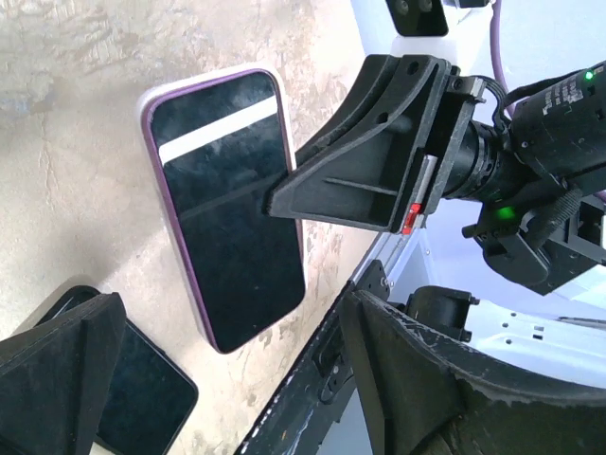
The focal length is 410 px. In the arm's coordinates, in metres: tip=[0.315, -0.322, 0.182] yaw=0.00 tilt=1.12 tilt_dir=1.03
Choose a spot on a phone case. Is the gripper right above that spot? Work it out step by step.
Phone case: pixel (170, 90)
Spot straight below the gripper: (48, 277)
Gap right in the picture ≈ -0.004 m
Gap up in the picture ≈ 0.086 m
Picture right, in the arm's axes = (cos(yaw), sin(yaw)) = (cos(0.00), sin(0.00)) = (1.000, 0.000)
Picture up, in the arm's axes = (-sin(yaw), cos(yaw)) = (0.000, 1.000)
Move = gap right × picture right + gap up × picture up = -0.004 × (1.000, 0.000) + 0.086 × (0.000, 1.000) = (-0.004, 0.086) m
Goal = tip + move = (0.315, -0.322) + (-0.004, 0.086) = (0.311, -0.236) m
Distance to move = √((-0.004)² + 0.086²) = 0.086 m
Lined up (within 0.02 m)? 0.086 ≥ 0.02, so no
